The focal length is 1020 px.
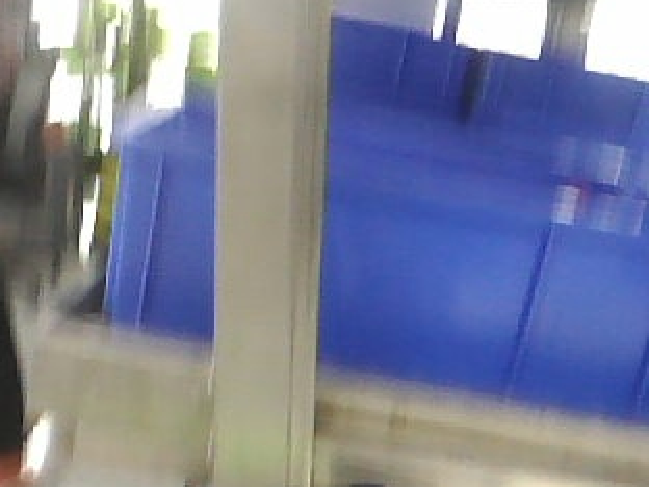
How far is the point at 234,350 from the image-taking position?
62.9 centimetres

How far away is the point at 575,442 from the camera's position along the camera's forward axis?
69.9 centimetres

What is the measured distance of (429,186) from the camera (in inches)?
28.77

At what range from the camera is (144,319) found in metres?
0.757

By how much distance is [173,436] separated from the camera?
69.5 cm

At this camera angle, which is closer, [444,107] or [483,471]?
[483,471]

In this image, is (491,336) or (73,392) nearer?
(73,392)

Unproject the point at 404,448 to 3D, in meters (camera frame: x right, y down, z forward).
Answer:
(0.053, 0.136, 0.669)

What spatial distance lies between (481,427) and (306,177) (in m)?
0.224

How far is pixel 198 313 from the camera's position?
745 millimetres

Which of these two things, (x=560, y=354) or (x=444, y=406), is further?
(x=560, y=354)

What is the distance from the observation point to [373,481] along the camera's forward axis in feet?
2.164

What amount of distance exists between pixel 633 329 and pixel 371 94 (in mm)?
697

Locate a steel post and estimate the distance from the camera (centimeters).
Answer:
[271, 161], 60.2 centimeters

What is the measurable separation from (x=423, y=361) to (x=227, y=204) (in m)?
0.249

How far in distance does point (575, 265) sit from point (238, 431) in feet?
0.943

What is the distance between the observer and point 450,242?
758 millimetres

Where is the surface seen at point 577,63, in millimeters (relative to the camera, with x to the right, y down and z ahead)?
(337, -239, 1387)
